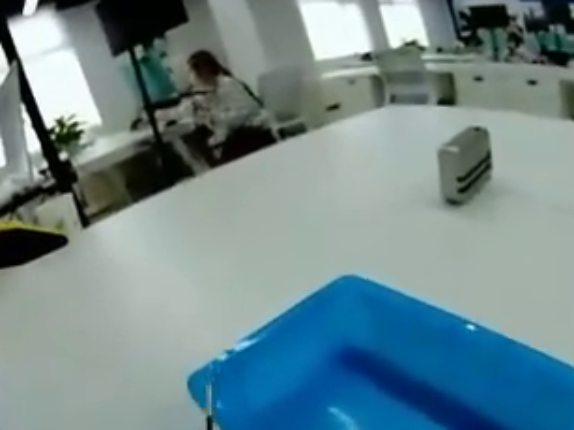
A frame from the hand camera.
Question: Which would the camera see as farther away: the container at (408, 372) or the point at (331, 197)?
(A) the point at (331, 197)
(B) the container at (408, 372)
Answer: (A) the point at (331, 197)

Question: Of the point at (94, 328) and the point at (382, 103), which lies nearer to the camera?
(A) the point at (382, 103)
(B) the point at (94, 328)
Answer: (B) the point at (94, 328)

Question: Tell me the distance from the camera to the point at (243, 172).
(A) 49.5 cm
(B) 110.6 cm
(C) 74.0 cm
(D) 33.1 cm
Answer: (C) 74.0 cm

